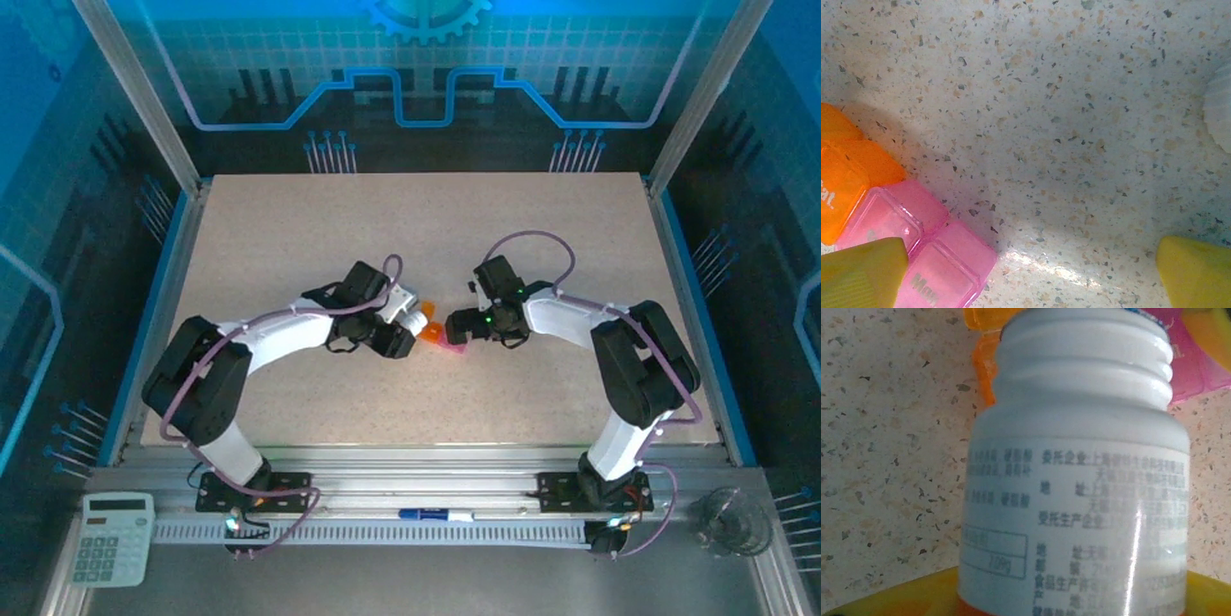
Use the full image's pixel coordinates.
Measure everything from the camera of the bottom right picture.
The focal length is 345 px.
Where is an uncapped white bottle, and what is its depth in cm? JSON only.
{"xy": [1078, 474], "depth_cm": 5.4}
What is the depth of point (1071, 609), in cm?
5.2
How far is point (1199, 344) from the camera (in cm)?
13.1
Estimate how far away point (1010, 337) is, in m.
0.07
